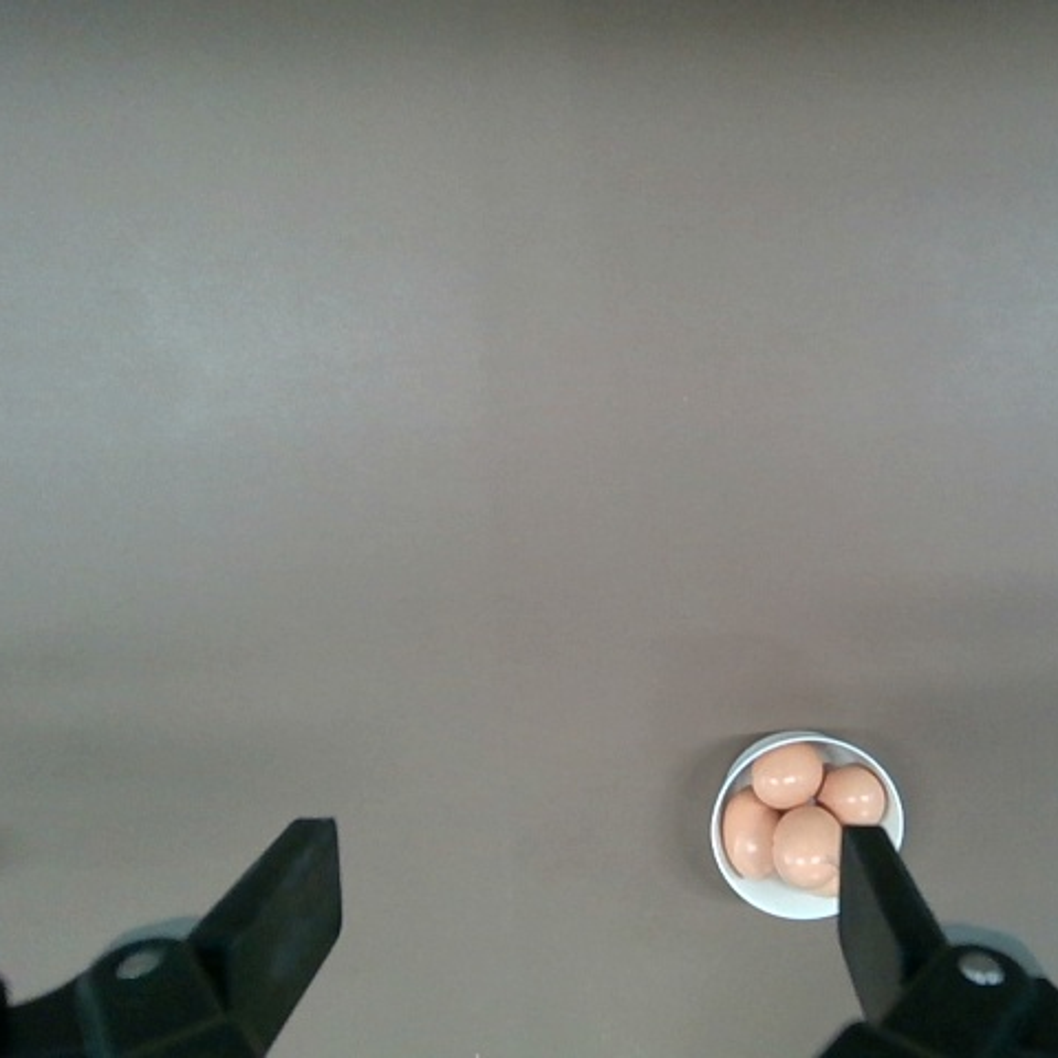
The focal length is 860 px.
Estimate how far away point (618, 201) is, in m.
0.522
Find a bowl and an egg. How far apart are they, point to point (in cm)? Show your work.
Bowl: at (768, 893), depth ≈ 52.5 cm
Egg: at (787, 776), depth ≈ 51.3 cm
Gap across the image ≈ 7.7 cm
Depth gap = 52.5 - 51.3 = 1.2 cm
Straight-line distance = sqrt(gap across the image^2 + depth gap^2) = sqrt(7.7^2 + 1.2^2) = 7.8 cm
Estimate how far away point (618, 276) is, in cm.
52.7
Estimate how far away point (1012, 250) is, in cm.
52.9
